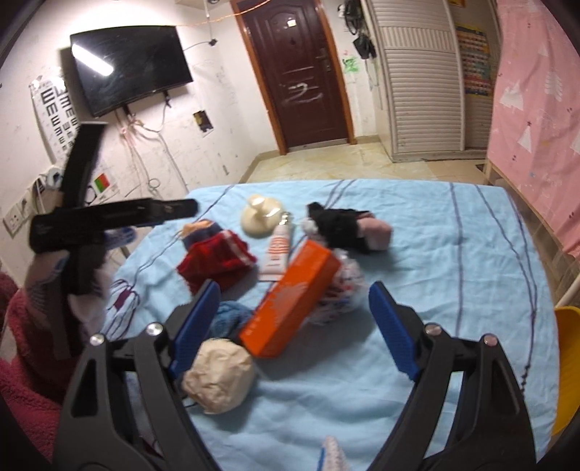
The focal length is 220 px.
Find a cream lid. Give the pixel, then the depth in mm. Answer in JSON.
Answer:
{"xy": [259, 217], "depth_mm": 274}

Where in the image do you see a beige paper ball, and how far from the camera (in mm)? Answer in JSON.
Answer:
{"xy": [218, 373], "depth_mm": 116}

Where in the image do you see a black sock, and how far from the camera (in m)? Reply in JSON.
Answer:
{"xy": [341, 225], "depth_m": 0.200}

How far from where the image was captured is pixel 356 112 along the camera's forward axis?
2.13 meters

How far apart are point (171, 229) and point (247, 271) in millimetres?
212

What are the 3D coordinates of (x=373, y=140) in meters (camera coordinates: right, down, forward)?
(0.908, -1.002, 2.291)

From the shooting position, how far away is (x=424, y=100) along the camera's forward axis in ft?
4.57

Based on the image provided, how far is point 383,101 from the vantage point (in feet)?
5.16

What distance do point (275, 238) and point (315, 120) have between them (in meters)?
2.42

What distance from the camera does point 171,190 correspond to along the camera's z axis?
1251mm

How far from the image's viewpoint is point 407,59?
1.20m

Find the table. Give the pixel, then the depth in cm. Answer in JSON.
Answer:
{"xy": [453, 254], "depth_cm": 17.4}

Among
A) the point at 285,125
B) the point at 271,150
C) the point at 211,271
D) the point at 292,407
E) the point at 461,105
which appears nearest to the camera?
the point at 292,407

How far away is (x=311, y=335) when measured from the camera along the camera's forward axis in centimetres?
15.9

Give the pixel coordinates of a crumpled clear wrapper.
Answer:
(344, 286)

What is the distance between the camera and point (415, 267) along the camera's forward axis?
0.18 m

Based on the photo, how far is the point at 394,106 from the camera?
59.12 inches

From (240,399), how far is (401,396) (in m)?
0.11

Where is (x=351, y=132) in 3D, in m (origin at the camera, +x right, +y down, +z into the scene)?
(0.653, -1.080, 2.293)

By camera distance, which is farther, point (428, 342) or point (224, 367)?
point (224, 367)

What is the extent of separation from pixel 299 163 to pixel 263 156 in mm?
603

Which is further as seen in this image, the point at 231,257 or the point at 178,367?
the point at 231,257

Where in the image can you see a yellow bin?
[567, 366]
